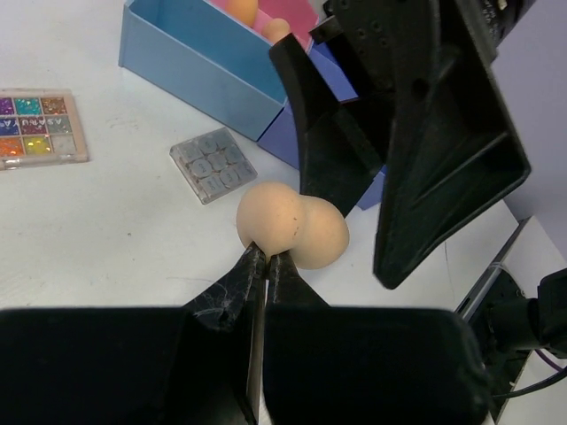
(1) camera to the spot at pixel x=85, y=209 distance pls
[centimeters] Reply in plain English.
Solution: The estimated depth of the spot at pixel x=85, y=209 from the camera is 29.4 centimeters.
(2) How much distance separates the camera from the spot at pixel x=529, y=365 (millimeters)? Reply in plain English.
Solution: From the viewpoint of this photo, the spot at pixel x=529, y=365 is 504 millimeters away.
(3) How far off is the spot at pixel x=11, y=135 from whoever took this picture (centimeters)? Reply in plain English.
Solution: The spot at pixel x=11, y=135 is at a depth of 28.4 centimeters.
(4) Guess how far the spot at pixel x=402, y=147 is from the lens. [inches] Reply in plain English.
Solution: The distance from the camera to the spot at pixel x=402, y=147 is 5.4 inches.
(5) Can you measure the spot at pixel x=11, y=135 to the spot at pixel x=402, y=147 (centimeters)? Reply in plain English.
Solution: The distance separating the spot at pixel x=11, y=135 and the spot at pixel x=402, y=147 is roughly 31.1 centimeters.
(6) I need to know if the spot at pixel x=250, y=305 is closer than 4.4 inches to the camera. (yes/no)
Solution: Yes.
